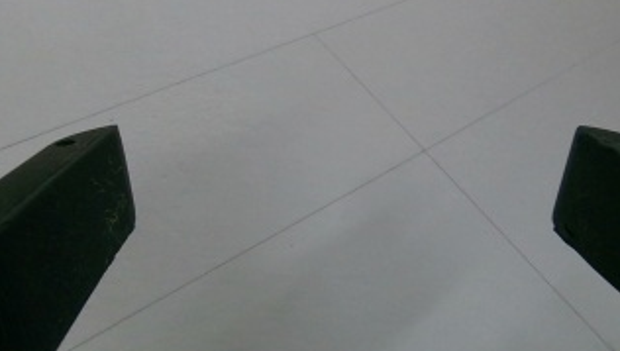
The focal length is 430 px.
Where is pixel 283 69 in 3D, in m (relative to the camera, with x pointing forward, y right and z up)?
(0.217, -0.013, 0.054)

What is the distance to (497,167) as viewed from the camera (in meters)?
0.196

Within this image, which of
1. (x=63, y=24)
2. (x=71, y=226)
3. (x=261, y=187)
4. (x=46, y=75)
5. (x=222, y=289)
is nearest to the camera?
(x=71, y=226)

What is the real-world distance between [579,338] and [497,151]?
0.085 m

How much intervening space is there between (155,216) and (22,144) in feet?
0.223

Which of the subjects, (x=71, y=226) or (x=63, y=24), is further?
(x=63, y=24)

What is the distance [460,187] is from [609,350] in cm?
8.1

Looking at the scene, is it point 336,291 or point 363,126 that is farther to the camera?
point 363,126

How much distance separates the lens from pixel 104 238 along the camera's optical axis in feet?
0.259

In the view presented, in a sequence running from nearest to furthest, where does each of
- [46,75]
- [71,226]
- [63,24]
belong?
[71,226]
[46,75]
[63,24]

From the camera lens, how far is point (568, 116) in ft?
0.713

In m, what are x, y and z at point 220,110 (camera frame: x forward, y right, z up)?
(0.199, -0.041, 0.030)

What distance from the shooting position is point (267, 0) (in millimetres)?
247

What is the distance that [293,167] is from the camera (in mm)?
185

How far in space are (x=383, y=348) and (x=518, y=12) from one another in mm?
224

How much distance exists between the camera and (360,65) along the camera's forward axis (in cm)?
22.4

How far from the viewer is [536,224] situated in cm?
18.1

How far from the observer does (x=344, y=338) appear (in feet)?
0.486

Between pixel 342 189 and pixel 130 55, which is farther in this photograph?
pixel 130 55

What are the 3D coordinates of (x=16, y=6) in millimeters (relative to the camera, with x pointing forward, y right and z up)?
(225, -154, 89)

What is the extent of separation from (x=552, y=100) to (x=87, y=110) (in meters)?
0.231

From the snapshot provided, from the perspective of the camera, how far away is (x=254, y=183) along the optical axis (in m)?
0.179

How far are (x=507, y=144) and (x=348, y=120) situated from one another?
0.078m
